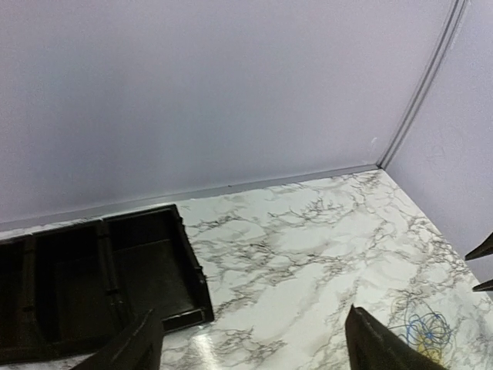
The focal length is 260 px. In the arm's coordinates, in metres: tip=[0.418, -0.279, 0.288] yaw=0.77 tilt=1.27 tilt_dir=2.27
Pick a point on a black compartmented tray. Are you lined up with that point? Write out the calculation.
Black compartmented tray: pixel (92, 277)
Where the gripper would land if lowered vertically: below the picture
Gap right in the picture: about -0.204 m
Gap up in the picture: about 0.129 m
Picture right, in the arm's axes = (cos(yaw), sin(yaw)) = (cos(0.77), sin(0.77)) = (0.718, 0.696)
Picture up, in the arm's axes = (-sin(yaw), cos(yaw)) = (-0.696, 0.718)
Move = gap right * picture right + gap up * picture up = -0.204 * (0.718, 0.696) + 0.129 * (-0.696, 0.718) = (-0.236, -0.049) m
Goal = tip + move = (0.418, -0.279) + (-0.236, -0.049) = (0.182, -0.328) m
Length of the move = sqrt((-0.236)^2 + (-0.049)^2) = 0.241 m
Lined up (within 0.02 m)? 0.241 >= 0.02, so no
